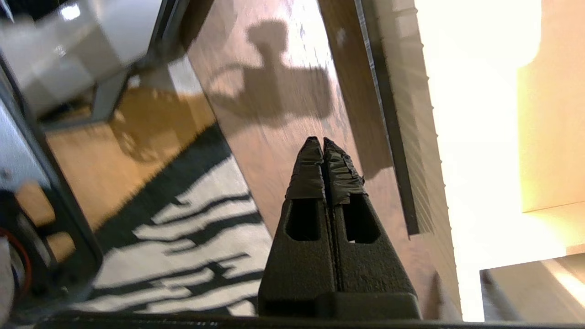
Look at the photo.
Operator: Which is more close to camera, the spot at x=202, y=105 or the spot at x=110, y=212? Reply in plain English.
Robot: It's the spot at x=202, y=105.
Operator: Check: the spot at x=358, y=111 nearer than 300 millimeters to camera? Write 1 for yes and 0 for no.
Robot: 0
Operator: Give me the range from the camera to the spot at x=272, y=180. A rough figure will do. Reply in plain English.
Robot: Around 696 millimeters.
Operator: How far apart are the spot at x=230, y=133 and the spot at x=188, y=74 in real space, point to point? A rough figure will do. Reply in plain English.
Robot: Around 148 millimeters.
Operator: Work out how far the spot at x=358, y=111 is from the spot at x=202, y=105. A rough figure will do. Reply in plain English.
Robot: 335 millimeters or so.
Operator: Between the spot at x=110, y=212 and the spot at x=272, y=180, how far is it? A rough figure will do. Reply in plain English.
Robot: It's about 439 millimeters.
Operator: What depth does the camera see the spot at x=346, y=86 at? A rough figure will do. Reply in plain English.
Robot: It's about 601 millimeters away.
